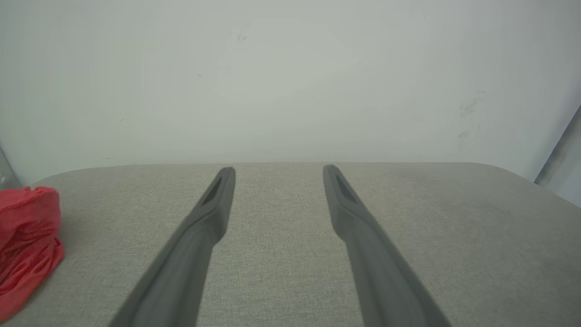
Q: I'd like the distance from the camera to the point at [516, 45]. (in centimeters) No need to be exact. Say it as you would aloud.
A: Sixty-five centimetres.
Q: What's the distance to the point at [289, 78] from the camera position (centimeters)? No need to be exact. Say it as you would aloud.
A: Fifty-nine centimetres.
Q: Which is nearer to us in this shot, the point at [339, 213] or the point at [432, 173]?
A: The point at [339, 213].
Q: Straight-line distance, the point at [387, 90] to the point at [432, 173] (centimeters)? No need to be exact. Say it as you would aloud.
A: Twenty-eight centimetres.
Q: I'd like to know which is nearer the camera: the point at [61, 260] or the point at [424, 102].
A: The point at [61, 260].
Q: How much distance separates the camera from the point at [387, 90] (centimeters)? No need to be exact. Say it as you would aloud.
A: Sixty-five centimetres.
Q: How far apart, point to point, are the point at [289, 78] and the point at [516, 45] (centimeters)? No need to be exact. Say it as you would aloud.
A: Seventy-three centimetres.
